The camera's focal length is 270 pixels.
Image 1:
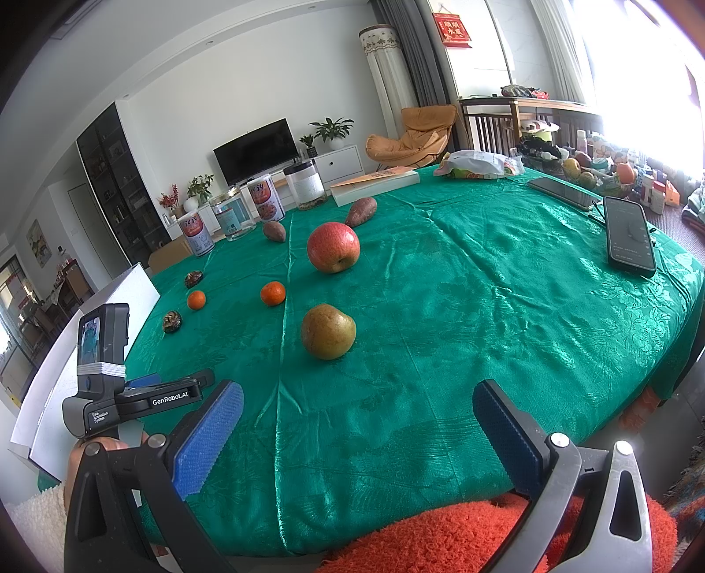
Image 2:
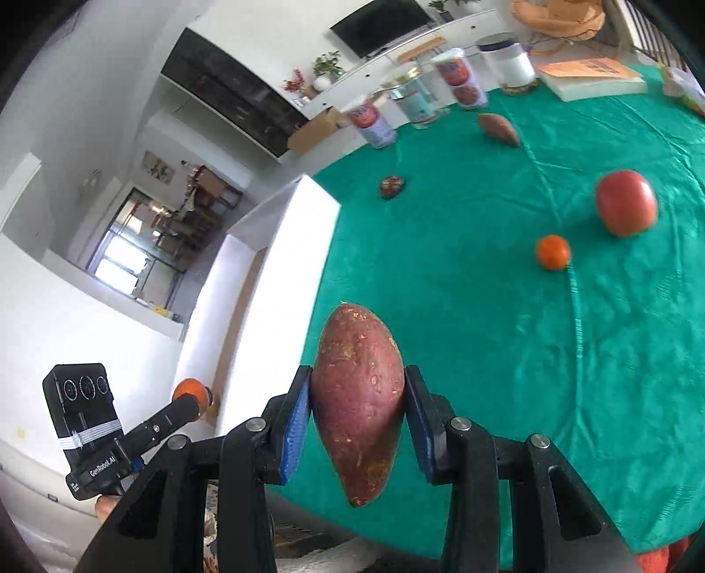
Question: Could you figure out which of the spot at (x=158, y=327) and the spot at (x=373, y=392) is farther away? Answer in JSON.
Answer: {"answer": "spot at (x=158, y=327)"}

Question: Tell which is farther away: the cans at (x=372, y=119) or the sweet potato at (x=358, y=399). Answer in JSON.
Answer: {"answer": "cans"}

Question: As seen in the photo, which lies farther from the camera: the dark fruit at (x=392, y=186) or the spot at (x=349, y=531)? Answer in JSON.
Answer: {"answer": "dark fruit at (x=392, y=186)"}

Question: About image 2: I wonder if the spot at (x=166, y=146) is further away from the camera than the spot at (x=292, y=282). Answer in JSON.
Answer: {"answer": true}

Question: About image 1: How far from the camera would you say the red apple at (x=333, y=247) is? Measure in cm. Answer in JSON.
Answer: {"answer_cm": 32.3}

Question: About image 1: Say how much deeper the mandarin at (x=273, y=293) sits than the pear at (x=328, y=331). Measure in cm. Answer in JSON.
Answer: {"answer_cm": 10.7}

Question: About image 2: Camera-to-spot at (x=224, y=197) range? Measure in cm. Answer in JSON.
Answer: {"answer_cm": 374.1}

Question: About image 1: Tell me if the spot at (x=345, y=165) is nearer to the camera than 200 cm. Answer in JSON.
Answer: {"answer": false}

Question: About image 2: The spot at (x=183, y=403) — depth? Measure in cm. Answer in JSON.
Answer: {"answer_cm": 15.0}

